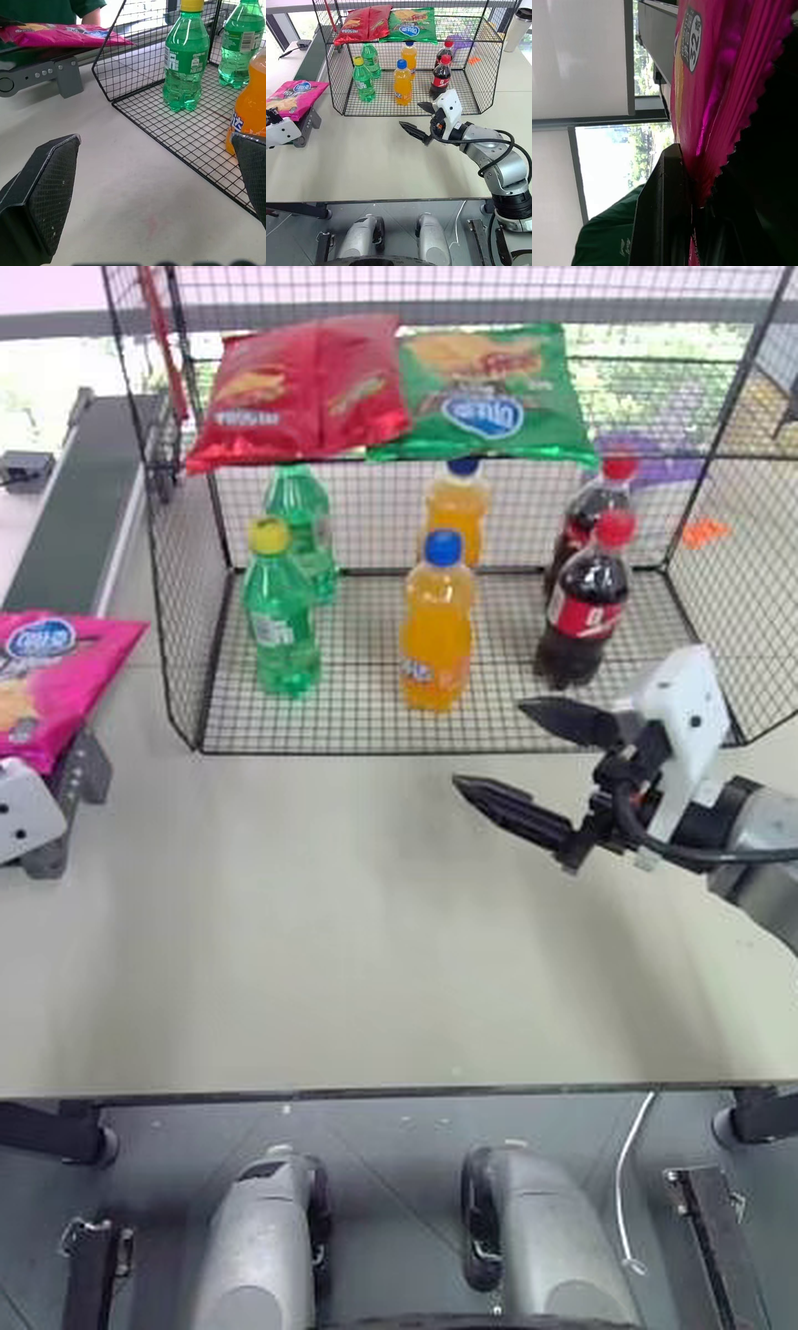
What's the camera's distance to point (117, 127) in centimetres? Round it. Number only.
33

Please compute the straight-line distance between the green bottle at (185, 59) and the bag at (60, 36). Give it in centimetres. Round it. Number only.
19

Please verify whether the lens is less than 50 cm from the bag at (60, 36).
yes

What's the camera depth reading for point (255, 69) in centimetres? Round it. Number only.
21

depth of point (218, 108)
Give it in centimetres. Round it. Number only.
36

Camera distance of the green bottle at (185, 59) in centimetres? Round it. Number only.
29

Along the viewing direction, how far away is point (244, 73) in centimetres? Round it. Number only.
38

